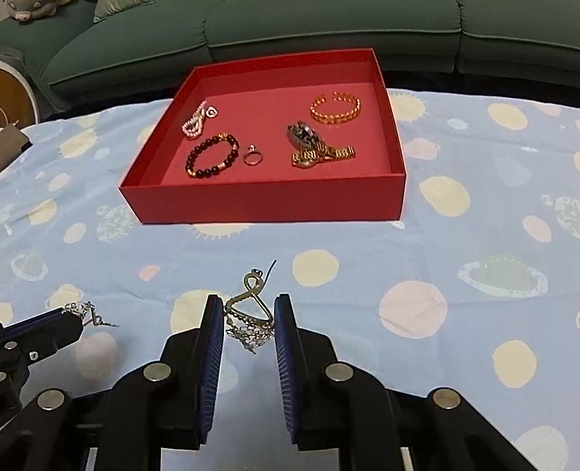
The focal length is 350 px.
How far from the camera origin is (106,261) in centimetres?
30.1

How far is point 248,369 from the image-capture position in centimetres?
22.2

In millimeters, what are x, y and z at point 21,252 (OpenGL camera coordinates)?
(-310, -25, -325)

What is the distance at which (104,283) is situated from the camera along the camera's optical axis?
0.285 metres

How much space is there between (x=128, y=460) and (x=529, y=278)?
275 mm

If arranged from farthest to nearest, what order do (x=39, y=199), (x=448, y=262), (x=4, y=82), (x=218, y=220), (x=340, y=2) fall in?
(x=4, y=82), (x=340, y=2), (x=39, y=199), (x=218, y=220), (x=448, y=262)

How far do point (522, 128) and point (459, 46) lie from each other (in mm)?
605

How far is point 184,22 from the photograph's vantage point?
879 mm

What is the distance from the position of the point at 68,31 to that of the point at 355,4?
114.1cm

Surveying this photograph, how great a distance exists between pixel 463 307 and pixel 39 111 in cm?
149.9

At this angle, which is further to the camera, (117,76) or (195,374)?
(117,76)

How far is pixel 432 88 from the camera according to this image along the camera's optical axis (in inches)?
40.29

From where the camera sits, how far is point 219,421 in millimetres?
201

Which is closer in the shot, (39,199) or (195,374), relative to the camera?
(195,374)

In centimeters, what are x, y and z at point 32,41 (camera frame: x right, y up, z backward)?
(-97.7, 74.8, -93.9)

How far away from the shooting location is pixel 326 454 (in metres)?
0.180

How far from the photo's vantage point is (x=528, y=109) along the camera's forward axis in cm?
35.0
